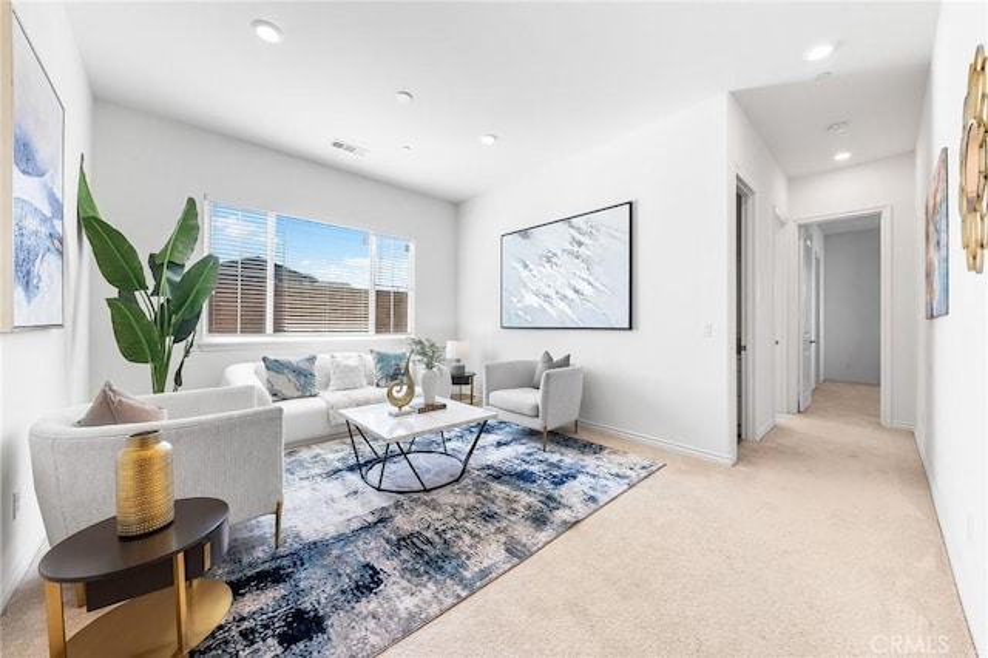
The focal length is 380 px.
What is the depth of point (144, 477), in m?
1.178
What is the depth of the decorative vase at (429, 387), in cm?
287.7
